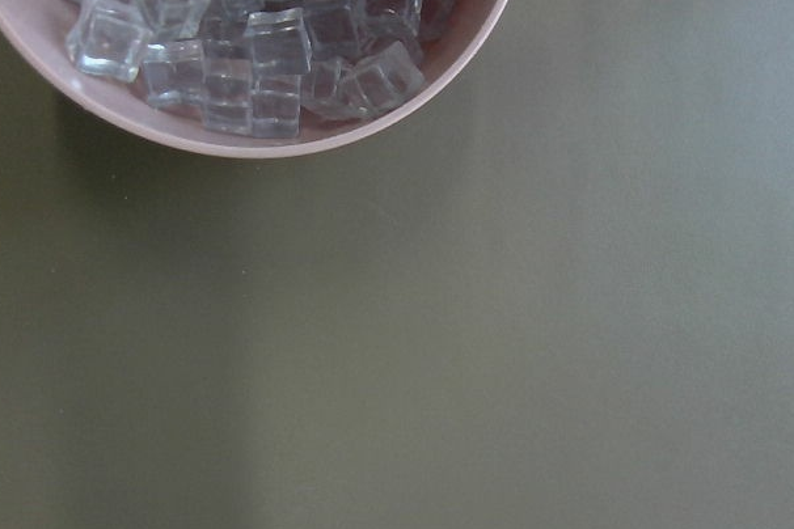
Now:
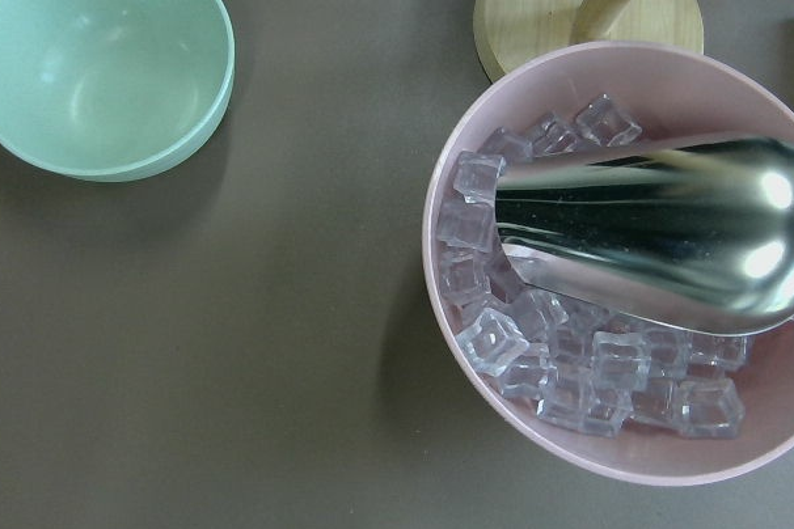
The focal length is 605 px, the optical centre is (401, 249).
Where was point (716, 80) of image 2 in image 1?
out of view
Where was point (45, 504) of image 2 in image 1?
out of view
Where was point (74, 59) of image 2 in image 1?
out of view
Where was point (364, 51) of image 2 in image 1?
out of view
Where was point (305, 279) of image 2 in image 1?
out of view
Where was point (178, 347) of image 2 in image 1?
out of view
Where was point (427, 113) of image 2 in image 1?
out of view
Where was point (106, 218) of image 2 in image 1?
out of view
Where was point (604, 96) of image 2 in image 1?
out of view
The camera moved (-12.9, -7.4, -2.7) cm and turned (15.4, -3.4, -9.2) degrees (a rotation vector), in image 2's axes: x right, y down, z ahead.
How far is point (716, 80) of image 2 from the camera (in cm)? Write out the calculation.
Match in image 1: out of view, so can't triangulate
Depth by eye ≈ 29.3 cm
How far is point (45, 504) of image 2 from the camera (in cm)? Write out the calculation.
Match in image 1: out of view, so can't triangulate
Depth by eye ≈ 31.2 cm
